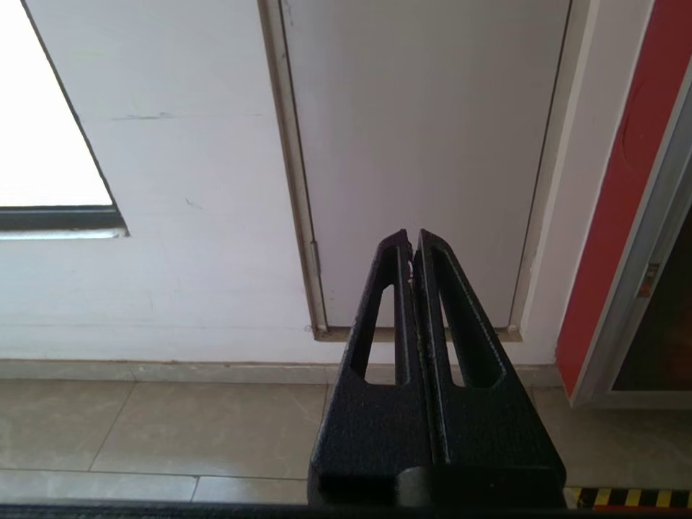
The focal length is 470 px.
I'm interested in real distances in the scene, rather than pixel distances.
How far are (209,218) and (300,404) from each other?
60.1 centimetres

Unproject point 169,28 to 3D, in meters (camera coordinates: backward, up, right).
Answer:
(-0.856, 0.414, -0.315)

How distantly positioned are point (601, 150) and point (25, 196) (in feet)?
4.448

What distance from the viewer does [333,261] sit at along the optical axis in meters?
1.179

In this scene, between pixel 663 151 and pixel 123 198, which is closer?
pixel 663 151

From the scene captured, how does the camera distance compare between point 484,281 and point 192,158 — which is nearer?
point 192,158

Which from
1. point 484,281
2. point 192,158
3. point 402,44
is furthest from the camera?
point 484,281

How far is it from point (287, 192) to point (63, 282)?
0.704 meters

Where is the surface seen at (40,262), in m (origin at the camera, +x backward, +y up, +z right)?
(-1.247, -0.007, -0.787)

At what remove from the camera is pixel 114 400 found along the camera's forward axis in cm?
142.3

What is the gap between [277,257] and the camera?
3.767 ft

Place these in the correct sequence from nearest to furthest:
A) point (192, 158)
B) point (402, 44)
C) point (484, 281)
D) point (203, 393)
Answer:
point (402, 44), point (192, 158), point (484, 281), point (203, 393)

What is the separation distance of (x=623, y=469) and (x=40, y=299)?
1.619 metres

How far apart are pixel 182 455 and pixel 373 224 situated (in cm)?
80.9

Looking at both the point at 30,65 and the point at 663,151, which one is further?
the point at 30,65

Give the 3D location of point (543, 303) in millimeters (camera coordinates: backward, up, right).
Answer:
(-1141, -111, 497)

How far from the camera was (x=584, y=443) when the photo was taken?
1185mm

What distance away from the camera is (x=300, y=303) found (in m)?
1.237

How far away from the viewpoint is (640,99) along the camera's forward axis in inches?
30.59

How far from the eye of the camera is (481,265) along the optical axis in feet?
3.737

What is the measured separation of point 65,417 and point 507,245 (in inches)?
52.51

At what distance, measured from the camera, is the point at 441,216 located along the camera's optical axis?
3.506 feet

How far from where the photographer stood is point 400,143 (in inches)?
38.32
